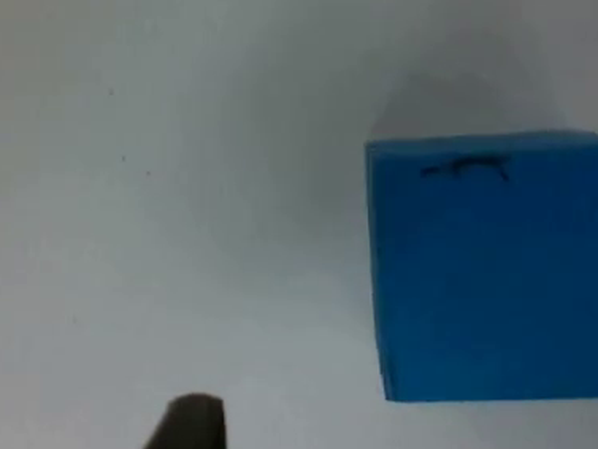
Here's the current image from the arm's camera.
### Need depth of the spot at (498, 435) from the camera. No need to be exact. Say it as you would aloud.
Ten inches

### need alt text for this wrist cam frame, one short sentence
A blue block with a black mark near its top edge sits on a plain pale surface, with a dark object poking in at the bottom of the frame.

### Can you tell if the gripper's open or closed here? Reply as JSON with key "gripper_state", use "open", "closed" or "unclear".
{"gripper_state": "unclear"}

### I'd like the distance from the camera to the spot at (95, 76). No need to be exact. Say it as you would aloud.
Nine inches

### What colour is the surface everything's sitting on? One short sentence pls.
The surface is a pale grey or off-white.

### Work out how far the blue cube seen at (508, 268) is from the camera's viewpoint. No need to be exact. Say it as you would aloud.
Seven inches

